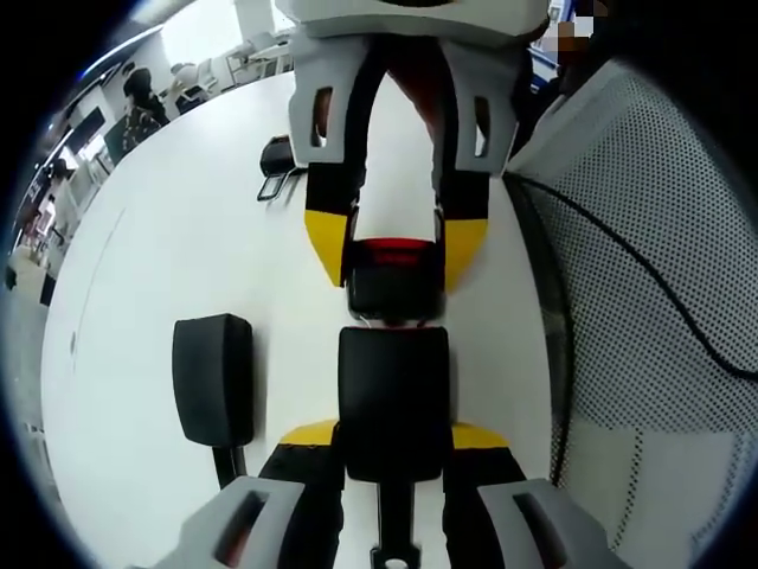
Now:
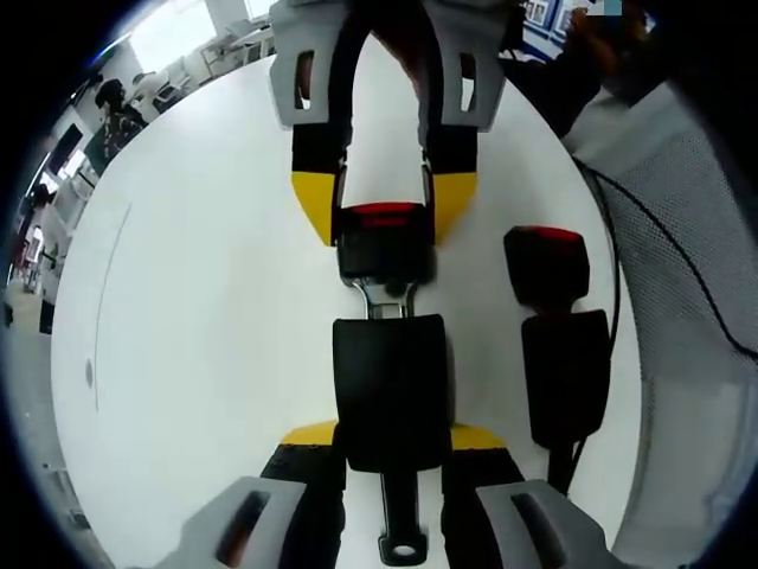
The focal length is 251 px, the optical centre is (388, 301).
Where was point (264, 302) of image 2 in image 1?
[174, 295]
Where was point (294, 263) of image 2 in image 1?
[197, 268]
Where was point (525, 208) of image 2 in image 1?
[400, 220]
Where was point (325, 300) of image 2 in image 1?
[205, 297]
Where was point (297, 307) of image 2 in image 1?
[190, 300]
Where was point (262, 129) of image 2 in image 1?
[216, 156]
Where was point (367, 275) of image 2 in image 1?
moved
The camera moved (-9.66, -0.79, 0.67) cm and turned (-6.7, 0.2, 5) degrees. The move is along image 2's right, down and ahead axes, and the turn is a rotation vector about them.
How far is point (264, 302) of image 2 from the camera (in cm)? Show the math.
Same point in image 1: (174, 295)
Lens distortion: too large to triangulate
Depth ~ 13.8 cm
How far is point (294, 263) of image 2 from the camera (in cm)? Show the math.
Same point in image 1: (197, 268)
Lens distortion: too large to triangulate
Depth ~ 14.4 cm
